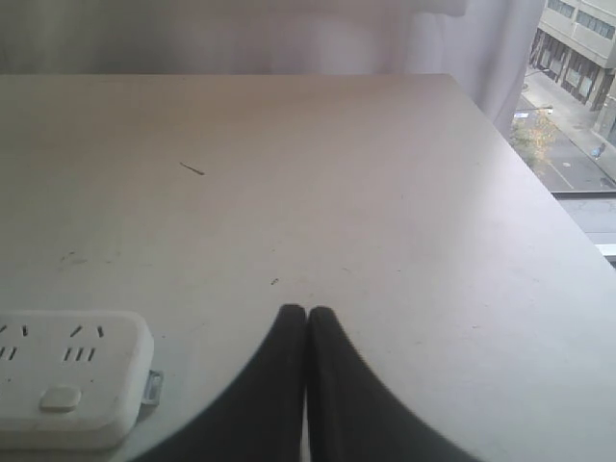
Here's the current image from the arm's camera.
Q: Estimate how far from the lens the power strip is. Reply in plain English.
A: The distance from the camera to the power strip is 0.245 m.
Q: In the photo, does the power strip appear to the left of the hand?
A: Yes
